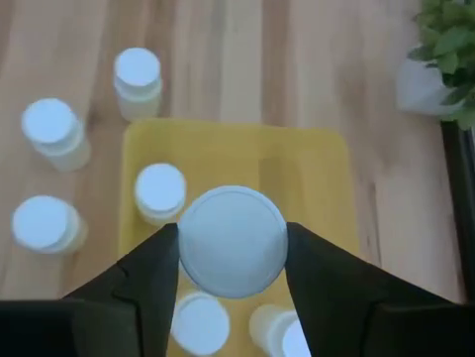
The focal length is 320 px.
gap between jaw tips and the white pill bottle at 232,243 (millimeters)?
7
